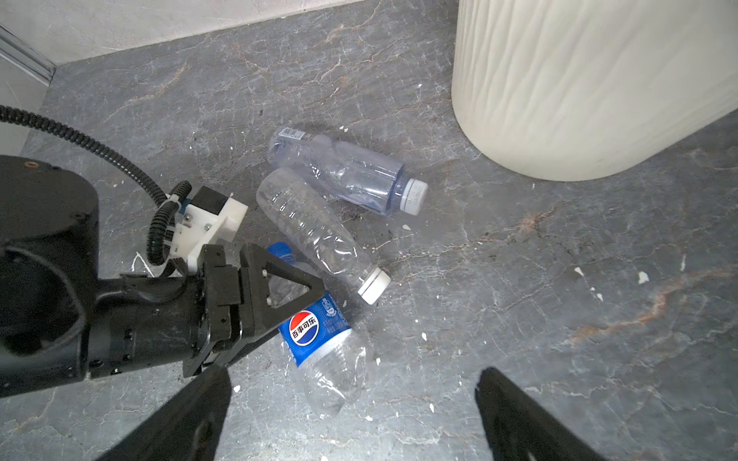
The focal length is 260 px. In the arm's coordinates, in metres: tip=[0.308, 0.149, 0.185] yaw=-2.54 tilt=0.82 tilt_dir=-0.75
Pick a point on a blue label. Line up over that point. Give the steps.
Blue label: at (316, 324)
Spot straight below the gripper: (390, 343)
Offset right in the image ≈ -0.057 m
Offset up in the image ≈ 0.019 m
Image right, in the arm's axes = (cos(yaw), sin(yaw)) = (cos(-2.54), sin(-2.54)) = (-0.824, -0.566)
Image up, in the arm's axes = (-sin(yaw), cos(yaw)) = (0.566, -0.824)
Move = offset right · image right + offset up · image up = -0.057 · (-0.824, -0.566) + 0.019 · (0.566, -0.824) = (0.058, 0.017) m
New position = tip + move = (0.308, 0.149) + (0.058, 0.017) = (0.366, 0.166) m
Length of the move = √(0.058² + 0.017²) = 0.060 m
Lined up before moving (within 0.02 m)? 0.060 ≥ 0.02, so no
